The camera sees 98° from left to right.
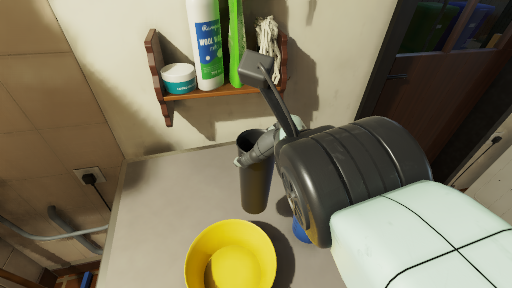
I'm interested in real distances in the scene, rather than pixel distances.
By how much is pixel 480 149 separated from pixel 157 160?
1904 mm

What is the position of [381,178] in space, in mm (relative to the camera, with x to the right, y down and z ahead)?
(69, 19, 123)

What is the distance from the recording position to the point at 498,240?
0.081 meters

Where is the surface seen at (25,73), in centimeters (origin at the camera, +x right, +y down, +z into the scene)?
(-61.6, -18.8, 60.1)

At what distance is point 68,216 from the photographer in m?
0.970

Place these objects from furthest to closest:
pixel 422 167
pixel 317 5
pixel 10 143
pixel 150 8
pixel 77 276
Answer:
pixel 77 276, pixel 10 143, pixel 317 5, pixel 150 8, pixel 422 167

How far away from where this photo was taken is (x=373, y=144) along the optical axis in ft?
0.424

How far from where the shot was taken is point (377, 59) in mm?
827

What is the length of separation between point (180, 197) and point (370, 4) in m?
0.821

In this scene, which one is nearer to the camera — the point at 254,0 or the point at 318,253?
the point at 318,253

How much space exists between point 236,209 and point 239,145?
0.291 metres

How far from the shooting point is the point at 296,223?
0.522 meters

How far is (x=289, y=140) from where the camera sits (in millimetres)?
205

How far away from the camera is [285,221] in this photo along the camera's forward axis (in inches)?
23.11

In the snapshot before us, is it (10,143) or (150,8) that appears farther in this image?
(10,143)

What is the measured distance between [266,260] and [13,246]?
124.9 centimetres

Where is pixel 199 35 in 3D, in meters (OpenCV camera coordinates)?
(-0.129, -0.248, 0.513)

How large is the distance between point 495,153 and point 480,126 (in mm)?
404

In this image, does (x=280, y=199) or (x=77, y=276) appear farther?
(x=77, y=276)

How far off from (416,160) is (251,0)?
0.647 meters

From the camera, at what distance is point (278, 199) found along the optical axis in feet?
2.096

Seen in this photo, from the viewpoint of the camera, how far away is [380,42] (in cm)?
79.3

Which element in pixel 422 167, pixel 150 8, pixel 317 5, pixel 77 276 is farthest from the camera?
pixel 77 276
